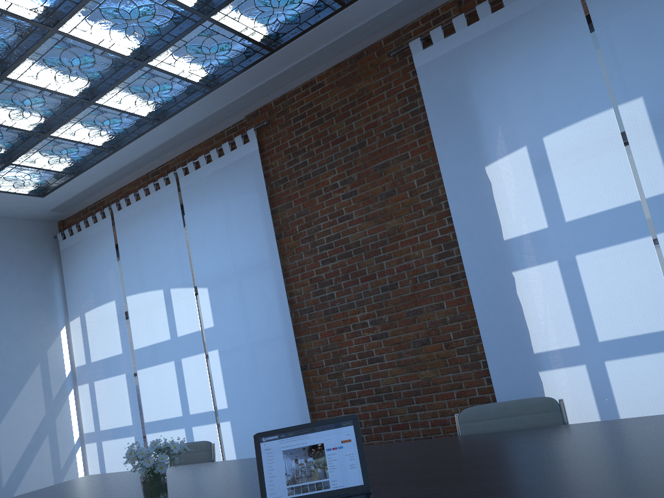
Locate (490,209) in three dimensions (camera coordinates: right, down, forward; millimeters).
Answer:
(1223, -485, 4434)

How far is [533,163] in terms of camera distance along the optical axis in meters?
4.25

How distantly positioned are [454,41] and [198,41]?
2.06 metres

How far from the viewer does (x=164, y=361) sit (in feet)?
21.7

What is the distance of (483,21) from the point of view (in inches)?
177

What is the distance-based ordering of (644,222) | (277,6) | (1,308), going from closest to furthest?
(644,222)
(277,6)
(1,308)

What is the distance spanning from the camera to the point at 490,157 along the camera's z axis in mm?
4441

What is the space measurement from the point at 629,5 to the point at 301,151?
2.94 m

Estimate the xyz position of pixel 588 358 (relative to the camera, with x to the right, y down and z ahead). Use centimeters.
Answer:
(179, 60, 402)

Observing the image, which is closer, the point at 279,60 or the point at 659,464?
the point at 659,464

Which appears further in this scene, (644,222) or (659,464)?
(644,222)

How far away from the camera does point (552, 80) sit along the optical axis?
13.7 ft

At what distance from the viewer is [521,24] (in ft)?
14.2

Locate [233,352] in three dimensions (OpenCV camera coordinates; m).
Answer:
(-1.02, 0.84, 5.97)

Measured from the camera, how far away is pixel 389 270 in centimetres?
502

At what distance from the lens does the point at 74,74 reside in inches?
186

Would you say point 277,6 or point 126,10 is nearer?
point 126,10

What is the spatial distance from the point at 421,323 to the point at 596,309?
1385 millimetres

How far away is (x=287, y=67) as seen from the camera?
5255 millimetres

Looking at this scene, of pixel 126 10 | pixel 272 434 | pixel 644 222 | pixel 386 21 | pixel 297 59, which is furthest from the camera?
pixel 297 59

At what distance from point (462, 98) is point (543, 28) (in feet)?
2.46

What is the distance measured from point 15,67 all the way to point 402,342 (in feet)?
12.5

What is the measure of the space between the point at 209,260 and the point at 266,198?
1.00 meters
